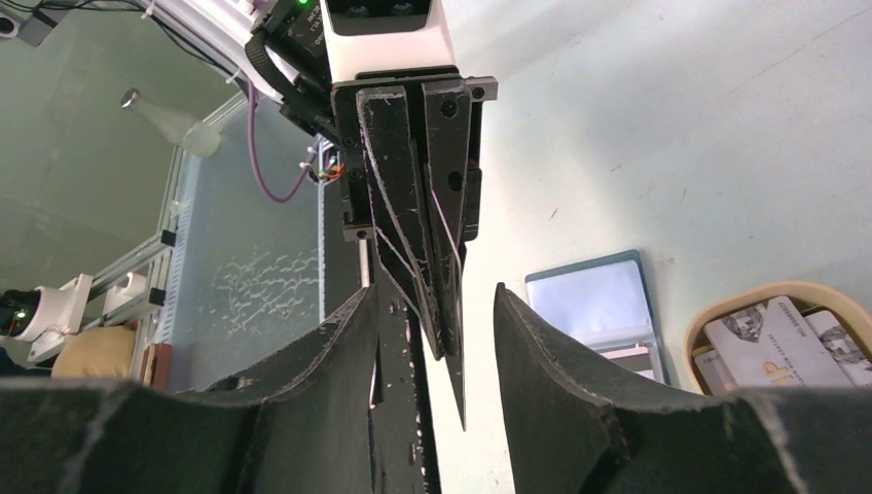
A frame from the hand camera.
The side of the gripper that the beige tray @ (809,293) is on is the right.
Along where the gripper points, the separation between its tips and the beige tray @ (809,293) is 7.2 cm.
